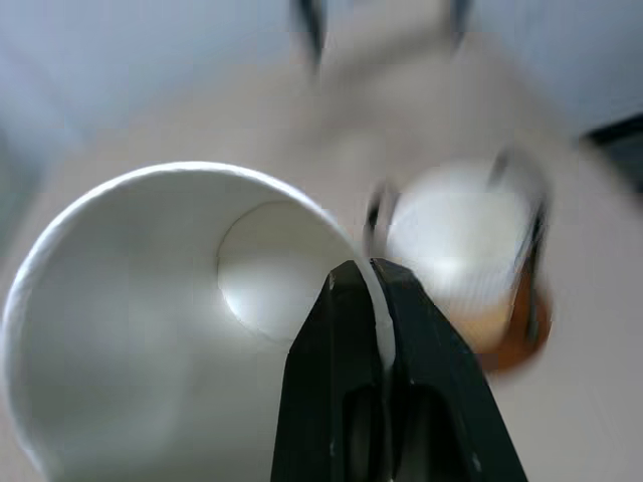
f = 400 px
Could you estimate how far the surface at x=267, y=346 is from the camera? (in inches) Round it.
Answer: About 5 inches from the camera.
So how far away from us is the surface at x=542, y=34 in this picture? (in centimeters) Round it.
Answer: 87 centimeters or so.
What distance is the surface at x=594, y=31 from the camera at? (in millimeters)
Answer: The depth is 877 millimeters.
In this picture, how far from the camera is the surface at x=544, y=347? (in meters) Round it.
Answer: Estimated at 0.26 meters.
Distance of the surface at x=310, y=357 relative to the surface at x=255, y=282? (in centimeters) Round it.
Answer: I get 7 centimeters.
